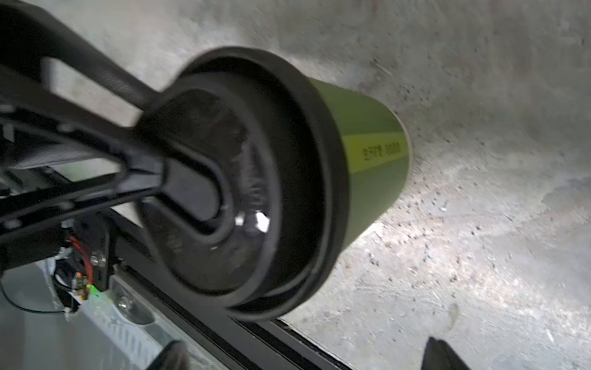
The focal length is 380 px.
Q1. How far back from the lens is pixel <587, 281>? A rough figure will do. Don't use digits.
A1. Seventeen centimetres.

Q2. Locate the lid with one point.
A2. <274, 257>

